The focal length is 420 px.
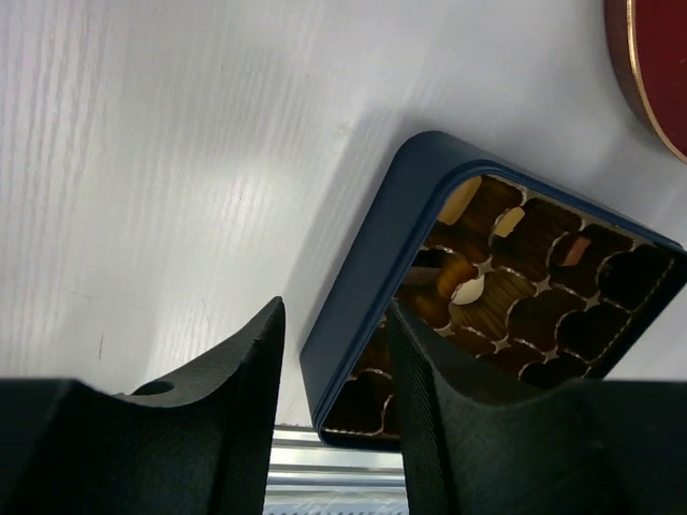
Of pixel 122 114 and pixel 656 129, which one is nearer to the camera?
pixel 122 114

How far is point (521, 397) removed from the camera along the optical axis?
2.61 inches

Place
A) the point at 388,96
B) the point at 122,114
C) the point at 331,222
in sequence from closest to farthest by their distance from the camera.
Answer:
the point at 122,114, the point at 388,96, the point at 331,222

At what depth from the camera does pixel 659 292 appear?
0.256 m

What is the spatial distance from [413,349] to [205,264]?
16.1 centimetres

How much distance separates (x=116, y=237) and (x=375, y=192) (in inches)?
5.38

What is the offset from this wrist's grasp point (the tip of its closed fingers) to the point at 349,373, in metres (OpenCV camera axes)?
(0.006, 0.042, 0.072)

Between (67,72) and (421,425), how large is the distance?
19.4 cm

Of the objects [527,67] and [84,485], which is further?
[527,67]

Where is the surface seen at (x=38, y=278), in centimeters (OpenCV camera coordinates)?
(-15.7, 0.9, 21.4)

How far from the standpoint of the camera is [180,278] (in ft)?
0.760

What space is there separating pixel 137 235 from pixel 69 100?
0.222ft

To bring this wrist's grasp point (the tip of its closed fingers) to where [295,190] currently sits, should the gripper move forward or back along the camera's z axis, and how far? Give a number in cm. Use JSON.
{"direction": "forward", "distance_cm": 7.3}

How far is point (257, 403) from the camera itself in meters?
0.087

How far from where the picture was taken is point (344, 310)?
23.5 centimetres

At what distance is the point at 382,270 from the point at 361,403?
0.361 ft

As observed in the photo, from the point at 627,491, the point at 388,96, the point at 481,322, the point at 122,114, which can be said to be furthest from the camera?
the point at 481,322

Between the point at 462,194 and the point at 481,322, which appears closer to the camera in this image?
the point at 462,194

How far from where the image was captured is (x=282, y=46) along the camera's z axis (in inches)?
7.36

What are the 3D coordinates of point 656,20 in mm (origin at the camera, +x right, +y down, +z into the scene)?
(162, -124, 217)

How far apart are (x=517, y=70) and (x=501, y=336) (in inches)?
5.78

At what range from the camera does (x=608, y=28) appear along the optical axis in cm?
21.5

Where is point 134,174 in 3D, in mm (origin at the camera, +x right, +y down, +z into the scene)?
(-100, -41, 199)

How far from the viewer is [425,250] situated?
237 mm

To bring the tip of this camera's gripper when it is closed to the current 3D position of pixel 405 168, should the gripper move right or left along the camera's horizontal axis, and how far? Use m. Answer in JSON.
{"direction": "right", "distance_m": 0.034}

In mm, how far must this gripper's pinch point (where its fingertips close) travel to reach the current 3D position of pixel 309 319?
121

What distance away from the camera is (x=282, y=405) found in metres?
0.301
